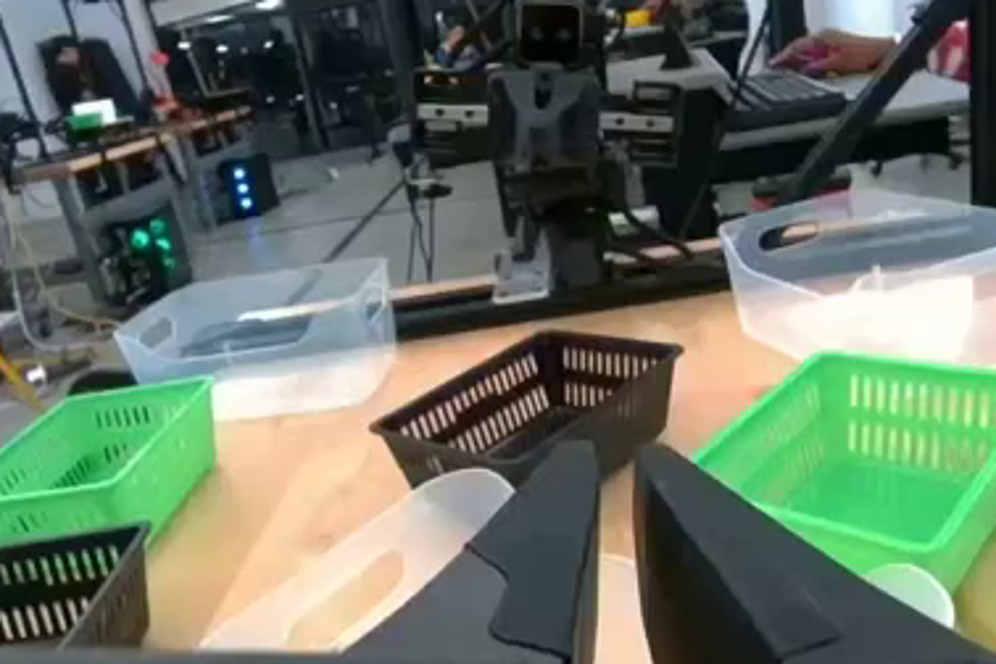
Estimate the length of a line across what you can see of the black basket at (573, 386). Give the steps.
Real size ≈ 17.4 cm
Edge pixels: (372, 426), (670, 392)
Size in pixels = √((670 - 372)² + (426 - 392)²) = 300 px
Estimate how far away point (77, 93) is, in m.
4.067
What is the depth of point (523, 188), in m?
0.708
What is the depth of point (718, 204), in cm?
108.3
